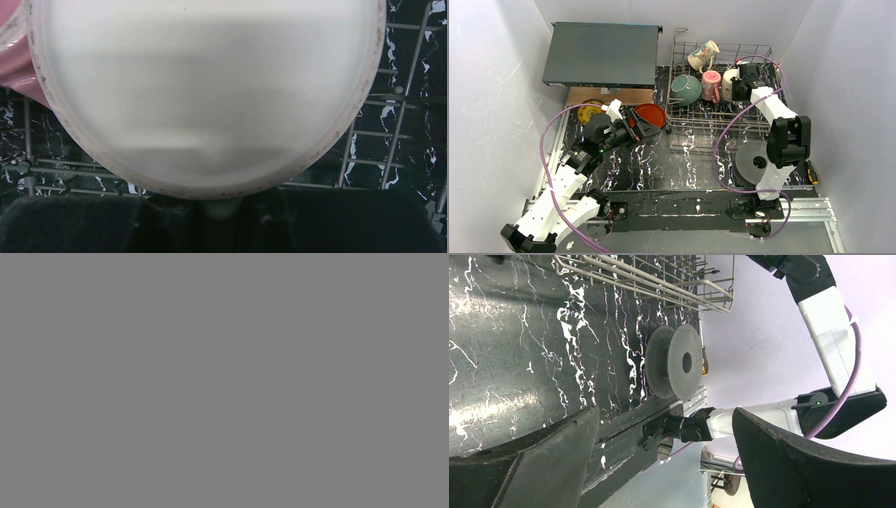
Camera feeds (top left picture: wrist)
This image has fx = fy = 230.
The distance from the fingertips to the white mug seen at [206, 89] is 8.5 centimeters.
